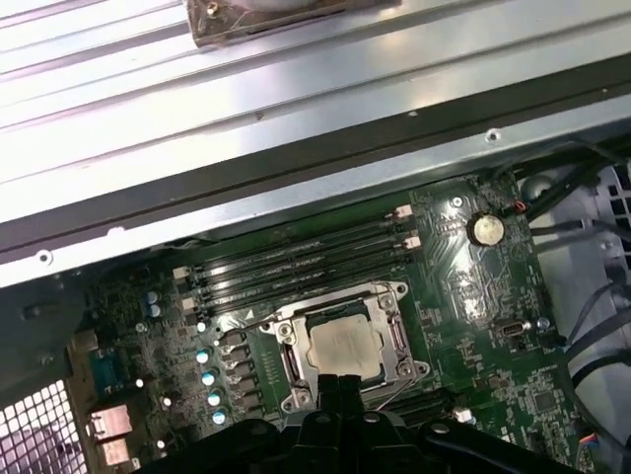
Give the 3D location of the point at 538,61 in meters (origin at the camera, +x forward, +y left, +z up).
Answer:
(0.289, -0.169, 0.134)

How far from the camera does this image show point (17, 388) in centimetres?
19.3

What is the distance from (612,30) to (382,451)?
1.138ft

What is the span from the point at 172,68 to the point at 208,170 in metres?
0.220

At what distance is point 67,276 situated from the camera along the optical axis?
0.205 metres

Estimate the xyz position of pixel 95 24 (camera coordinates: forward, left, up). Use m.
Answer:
(0.291, 0.164, 0.163)

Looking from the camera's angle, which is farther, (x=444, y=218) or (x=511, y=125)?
(x=444, y=218)

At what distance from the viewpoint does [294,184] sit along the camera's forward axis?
0.115 meters

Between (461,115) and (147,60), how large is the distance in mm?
262

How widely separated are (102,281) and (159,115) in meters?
0.128

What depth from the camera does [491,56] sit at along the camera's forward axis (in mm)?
291

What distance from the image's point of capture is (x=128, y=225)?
116 mm

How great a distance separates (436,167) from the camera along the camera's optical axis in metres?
0.116

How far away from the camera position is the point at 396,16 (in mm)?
292

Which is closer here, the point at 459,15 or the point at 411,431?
the point at 411,431

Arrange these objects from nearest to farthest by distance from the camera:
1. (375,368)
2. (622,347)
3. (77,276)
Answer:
1. (77,276)
2. (375,368)
3. (622,347)

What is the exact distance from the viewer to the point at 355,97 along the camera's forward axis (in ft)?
0.960

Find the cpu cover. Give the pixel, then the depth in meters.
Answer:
(399, 342), 0.257 meters
